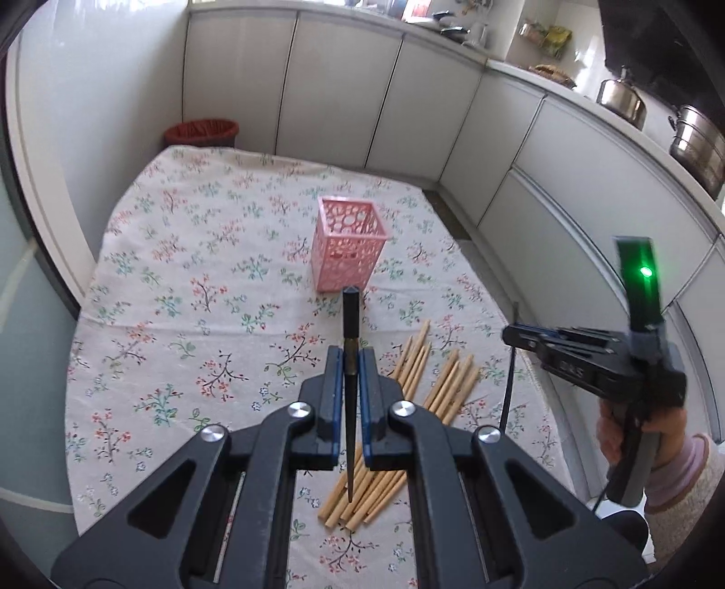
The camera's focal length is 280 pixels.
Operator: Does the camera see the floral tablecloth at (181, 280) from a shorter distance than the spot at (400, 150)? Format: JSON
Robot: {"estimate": true}
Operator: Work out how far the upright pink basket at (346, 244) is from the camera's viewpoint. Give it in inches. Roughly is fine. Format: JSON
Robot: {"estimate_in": 12}
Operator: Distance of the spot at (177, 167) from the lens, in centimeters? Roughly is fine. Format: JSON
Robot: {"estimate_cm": 44}
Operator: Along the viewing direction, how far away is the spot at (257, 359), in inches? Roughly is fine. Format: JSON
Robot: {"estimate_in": 11}
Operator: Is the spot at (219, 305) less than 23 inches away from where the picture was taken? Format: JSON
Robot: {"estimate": true}
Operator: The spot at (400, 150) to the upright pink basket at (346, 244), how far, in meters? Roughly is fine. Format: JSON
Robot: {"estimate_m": 1.03}
